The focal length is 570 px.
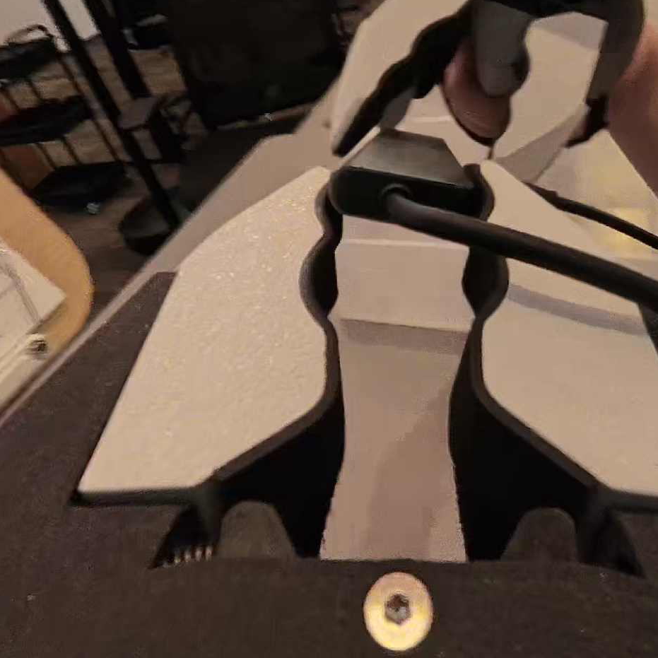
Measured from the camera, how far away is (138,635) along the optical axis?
0.057m

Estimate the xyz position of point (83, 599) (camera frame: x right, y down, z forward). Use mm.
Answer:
(-22, 23, 63)

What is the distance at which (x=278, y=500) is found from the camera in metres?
0.078

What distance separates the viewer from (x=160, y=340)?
8.6cm

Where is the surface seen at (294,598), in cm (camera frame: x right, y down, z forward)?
(-0.2, 2.2, 5.7)

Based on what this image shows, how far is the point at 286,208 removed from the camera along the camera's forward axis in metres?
0.109

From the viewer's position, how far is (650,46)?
0.269 metres

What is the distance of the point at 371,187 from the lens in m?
0.105

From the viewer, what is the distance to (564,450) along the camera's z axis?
68 mm

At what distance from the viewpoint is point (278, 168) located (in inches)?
31.30

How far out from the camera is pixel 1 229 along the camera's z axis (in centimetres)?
39.1
